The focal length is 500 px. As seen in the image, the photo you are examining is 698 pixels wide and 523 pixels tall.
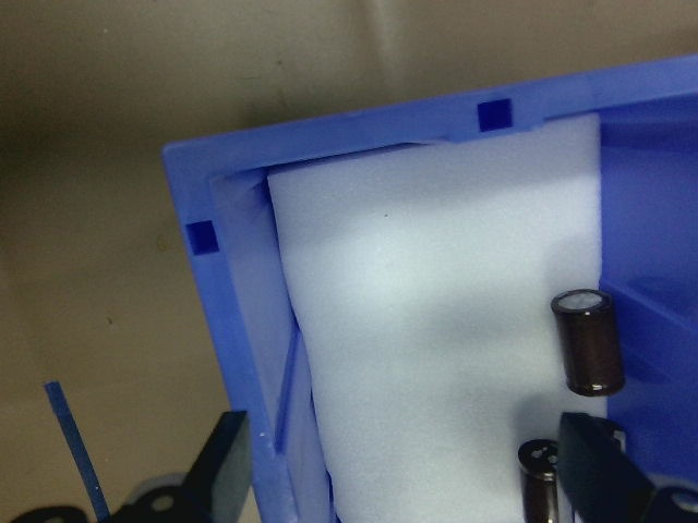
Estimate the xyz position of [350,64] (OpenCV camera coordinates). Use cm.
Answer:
(-0.2, -10.5, 26.8)

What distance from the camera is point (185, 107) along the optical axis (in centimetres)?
26.8

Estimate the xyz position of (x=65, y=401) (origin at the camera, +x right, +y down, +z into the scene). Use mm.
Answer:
(-173, 84, 303)

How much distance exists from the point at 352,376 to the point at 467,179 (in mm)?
131

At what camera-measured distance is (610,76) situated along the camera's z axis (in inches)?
6.26

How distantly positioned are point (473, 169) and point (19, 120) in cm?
24.4

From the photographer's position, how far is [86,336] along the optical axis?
0.29 meters

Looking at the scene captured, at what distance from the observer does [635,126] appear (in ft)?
0.81

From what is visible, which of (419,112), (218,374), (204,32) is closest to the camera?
(419,112)

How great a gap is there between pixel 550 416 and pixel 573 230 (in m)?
0.12

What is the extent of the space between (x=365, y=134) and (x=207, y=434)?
0.760 ft

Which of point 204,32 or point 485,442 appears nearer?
point 204,32

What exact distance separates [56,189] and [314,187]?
0.14m

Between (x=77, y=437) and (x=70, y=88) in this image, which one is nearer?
(x=70, y=88)

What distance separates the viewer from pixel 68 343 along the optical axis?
0.29m

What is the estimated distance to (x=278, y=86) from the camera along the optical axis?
0.883 ft

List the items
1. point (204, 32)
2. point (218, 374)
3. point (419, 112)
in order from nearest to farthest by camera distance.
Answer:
1. point (419, 112)
2. point (204, 32)
3. point (218, 374)

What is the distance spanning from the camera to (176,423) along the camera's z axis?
310 millimetres

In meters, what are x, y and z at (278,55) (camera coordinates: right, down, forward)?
(-0.039, -0.109, 0.266)

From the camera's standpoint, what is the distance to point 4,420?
0.30m

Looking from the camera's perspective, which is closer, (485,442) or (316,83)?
(316,83)

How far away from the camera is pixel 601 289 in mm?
291

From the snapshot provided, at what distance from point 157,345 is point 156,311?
2.2cm
